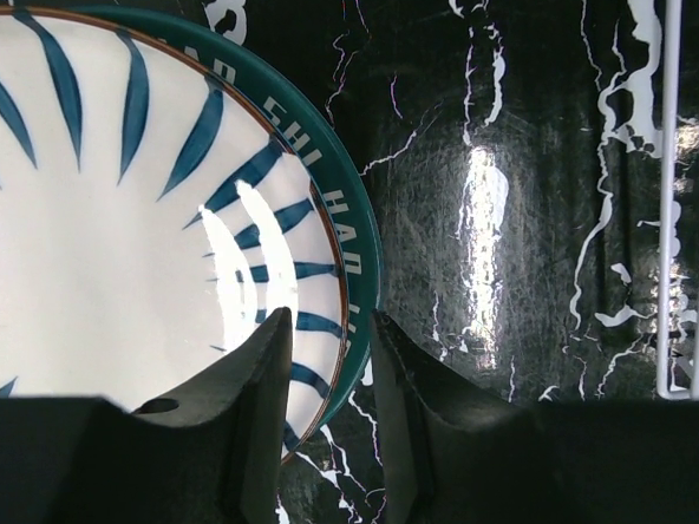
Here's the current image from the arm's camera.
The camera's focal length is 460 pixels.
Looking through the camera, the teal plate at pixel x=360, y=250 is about 17.3 cm away.
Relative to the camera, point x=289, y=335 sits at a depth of 11.6 cm.
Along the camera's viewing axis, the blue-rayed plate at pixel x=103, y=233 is 17.8 cm out.
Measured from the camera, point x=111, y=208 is 17.4 cm away.
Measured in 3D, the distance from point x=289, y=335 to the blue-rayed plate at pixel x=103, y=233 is 10.7 cm.
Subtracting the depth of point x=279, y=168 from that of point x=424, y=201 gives 3.1 cm.
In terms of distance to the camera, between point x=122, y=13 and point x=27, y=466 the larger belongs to point x=122, y=13.
